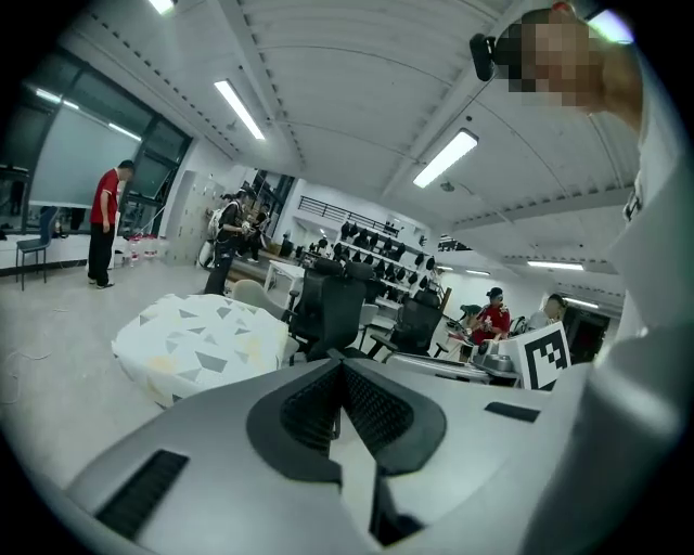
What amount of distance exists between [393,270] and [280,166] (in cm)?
343.1

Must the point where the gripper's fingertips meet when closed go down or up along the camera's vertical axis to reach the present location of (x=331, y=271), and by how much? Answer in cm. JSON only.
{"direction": "up", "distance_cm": 11.5}

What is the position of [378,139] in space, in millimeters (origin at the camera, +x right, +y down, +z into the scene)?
(447, -1894, 1840)

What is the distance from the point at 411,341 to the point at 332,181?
3.466 metres

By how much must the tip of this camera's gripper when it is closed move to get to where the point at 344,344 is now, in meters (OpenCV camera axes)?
(-0.025, 0.476, 1.118)

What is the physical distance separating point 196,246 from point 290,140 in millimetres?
2826

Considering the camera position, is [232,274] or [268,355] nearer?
[268,355]

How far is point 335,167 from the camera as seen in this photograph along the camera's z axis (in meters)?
2.962

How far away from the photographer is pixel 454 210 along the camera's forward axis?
2.895 m

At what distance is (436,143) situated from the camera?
1322 mm

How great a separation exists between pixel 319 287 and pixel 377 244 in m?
1.716

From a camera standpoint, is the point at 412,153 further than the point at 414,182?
No

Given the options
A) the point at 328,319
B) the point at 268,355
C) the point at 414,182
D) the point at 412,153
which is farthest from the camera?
the point at 414,182

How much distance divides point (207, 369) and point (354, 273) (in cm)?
100.4

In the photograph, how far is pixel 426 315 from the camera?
6.188 ft

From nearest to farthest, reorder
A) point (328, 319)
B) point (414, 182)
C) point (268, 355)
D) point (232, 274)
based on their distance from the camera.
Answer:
1. point (268, 355)
2. point (328, 319)
3. point (414, 182)
4. point (232, 274)

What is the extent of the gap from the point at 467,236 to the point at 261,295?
14.448ft

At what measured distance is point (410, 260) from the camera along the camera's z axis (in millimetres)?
3193

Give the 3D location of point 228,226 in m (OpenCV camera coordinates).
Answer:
(-1.469, -0.633, 1.734)

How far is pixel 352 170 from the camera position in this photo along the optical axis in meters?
2.911

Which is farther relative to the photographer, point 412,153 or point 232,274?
point 232,274

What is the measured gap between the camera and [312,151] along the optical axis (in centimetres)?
255.4

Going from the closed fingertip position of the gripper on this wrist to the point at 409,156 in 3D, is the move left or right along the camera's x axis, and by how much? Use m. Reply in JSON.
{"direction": "right", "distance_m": 0.789}

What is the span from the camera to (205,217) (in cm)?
267.8

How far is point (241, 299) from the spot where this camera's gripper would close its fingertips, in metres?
1.114

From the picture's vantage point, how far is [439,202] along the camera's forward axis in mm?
2842

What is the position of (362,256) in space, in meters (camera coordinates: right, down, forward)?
(0.300, -0.376, 2.984)
